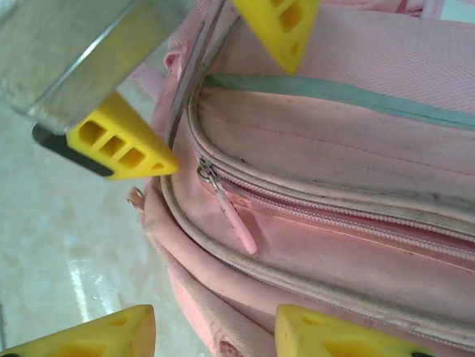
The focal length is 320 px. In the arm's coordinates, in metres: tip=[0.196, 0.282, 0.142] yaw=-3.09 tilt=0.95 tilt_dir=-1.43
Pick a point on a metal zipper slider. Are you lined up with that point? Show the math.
Metal zipper slider: pixel (228, 208)
Going straight down, the gripper lands at: (234, 333)
Error right in the picture: about 0.000 m
Error up in the picture: about 0.055 m
Picture right, in the arm's axes = (cos(yaw), sin(yaw)) = (cos(-3.09), sin(-3.09)) = (-0.999, -0.052)
Picture up, in the arm's axes = (-sin(yaw), cos(yaw)) = (0.052, -0.999)
Move = error right * picture right + error up * picture up = 0.000 * (-0.999, -0.052) + 0.055 * (0.052, -0.999) = (0.003, -0.055) m
Target = tip + move = (0.196, 0.282) + (0.003, -0.055) = (0.199, 0.227) m
Length of the move = sqrt(0.003^2 + (-0.055)^2) = 0.055 m
Lined up (within 0.02 m)? 0.055 >= 0.02, so no
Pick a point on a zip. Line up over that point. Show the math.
Zip: pixel (240, 188)
Going straight down, the gripper lands at: (234, 333)
Error right in the picture: about 0.006 m
Error up in the picture: about 0.062 m
Picture right, in the arm's axes = (cos(yaw), sin(yaw)) = (cos(-3.09), sin(-3.09)) = (-0.999, -0.052)
Picture up, in the arm's axes = (-sin(yaw), cos(yaw)) = (0.052, -0.999)
Move = error right * picture right + error up * picture up = 0.006 * (-0.999, -0.052) + 0.062 * (0.052, -0.999) = (-0.003, -0.062) m
Target = tip + move = (0.196, 0.282) + (-0.003, -0.062) = (0.193, 0.220) m
Length of the move = sqrt((-0.003)^2 + (-0.062)^2) = 0.062 m
Lined up before the move (within 0.02 m)? 0.062 >= 0.02, so no
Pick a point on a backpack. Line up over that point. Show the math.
Backpack: pixel (320, 195)
Going straight down, the gripper lands at: (234, 333)
Error right in the picture: about 0.041 m
Error up in the picture: about 0.051 m
Picture right, in the arm's axes = (cos(yaw), sin(yaw)) = (cos(-3.09), sin(-3.09)) = (-0.999, -0.052)
Picture up, in the arm's axes = (-sin(yaw), cos(yaw)) = (0.052, -0.999)
Move = error right * picture right + error up * picture up = 0.041 * (-0.999, -0.052) + 0.051 * (0.052, -0.999) = (-0.038, -0.053) m
Target = tip + move = (0.196, 0.282) + (-0.038, -0.053) = (0.158, 0.229) m
Length of the move = sqrt((-0.038)^2 + (-0.053)^2) = 0.065 m
Lined up before the move (within 0.02 m)? 0.065 >= 0.02, so no
